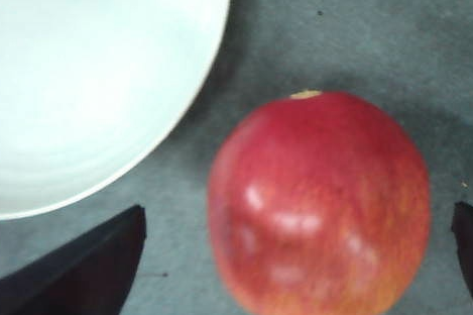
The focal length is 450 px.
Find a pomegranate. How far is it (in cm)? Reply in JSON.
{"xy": [319, 211], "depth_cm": 12.6}
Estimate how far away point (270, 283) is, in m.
0.133
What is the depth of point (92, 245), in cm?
9.9
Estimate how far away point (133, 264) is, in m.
0.115
